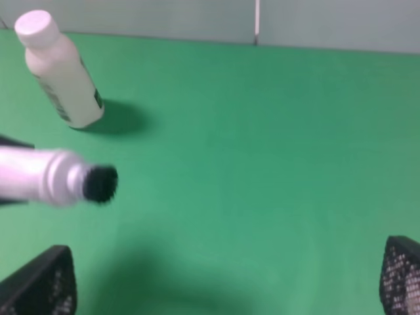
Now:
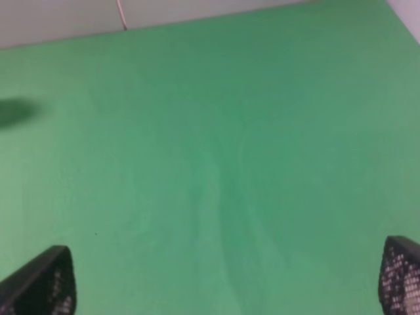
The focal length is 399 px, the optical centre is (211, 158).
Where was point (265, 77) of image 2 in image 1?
[401, 147]
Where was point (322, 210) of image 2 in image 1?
out of view
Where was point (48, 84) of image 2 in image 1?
[164, 94]
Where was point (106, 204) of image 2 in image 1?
[197, 260]
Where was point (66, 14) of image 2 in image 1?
[198, 19]
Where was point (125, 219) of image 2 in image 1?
[212, 285]
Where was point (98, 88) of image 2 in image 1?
[213, 112]
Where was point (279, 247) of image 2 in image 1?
out of view
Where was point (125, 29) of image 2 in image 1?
[255, 43]
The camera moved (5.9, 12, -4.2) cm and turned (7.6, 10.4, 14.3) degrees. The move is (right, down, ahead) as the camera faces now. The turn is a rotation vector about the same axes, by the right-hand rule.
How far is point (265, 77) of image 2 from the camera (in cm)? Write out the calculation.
Match in image 1: (401, 147)
Lens distortion: small
Corrected for the turn = (401, 147) rotated by (-7.6, -10.4, -14.3) degrees = (317, 164)
Parallax in y = 164 − 77 = 87 px
Pixels from centre = 164 − 158 = 6 px
Depth = (focal length × move down − pixels from centre × move ahead) / parallax = (399 × 12 − 6 × (-4.2)) / 87 = (4788 − (-25.2)) / 87 = 4813.2 / 87 = 55.3 cm
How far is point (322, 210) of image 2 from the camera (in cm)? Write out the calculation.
Match in image 1: out of view, so can't triangulate
Estimated depth ≈ 41.4 cm
